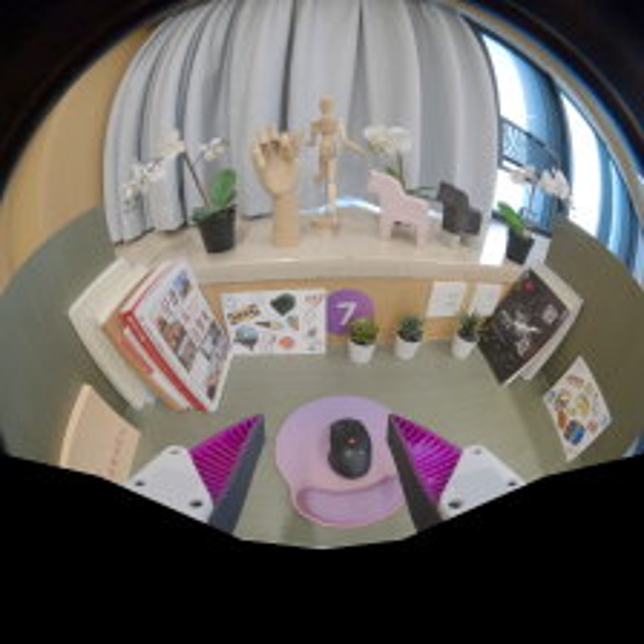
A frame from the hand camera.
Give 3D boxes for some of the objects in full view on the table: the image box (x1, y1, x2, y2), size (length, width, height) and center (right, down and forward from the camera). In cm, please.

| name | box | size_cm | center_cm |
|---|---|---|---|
| small potted succulent | [348, 316, 380, 365] | [6.1, 4.0, 9.5] | [8.4, 4.5, 51.7] |

